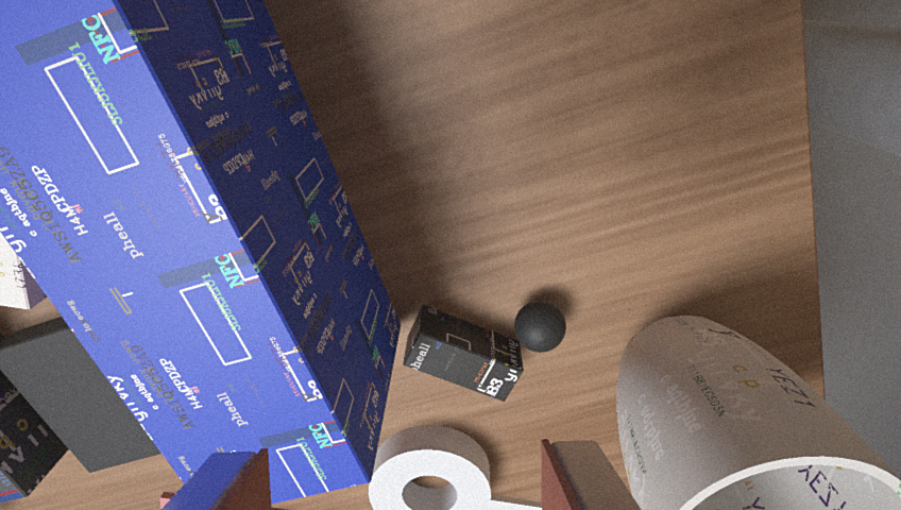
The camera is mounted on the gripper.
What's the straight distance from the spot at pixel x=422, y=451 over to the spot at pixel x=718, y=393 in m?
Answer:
0.158 m
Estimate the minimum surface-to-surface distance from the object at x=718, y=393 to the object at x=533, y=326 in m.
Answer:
0.033 m
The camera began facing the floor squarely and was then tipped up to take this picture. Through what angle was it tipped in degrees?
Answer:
26 deg
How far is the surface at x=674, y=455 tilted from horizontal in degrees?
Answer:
89 deg
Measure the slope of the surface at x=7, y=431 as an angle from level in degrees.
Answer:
90 deg
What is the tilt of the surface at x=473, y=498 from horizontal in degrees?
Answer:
0 deg
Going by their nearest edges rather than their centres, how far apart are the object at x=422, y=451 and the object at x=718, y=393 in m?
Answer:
0.082 m
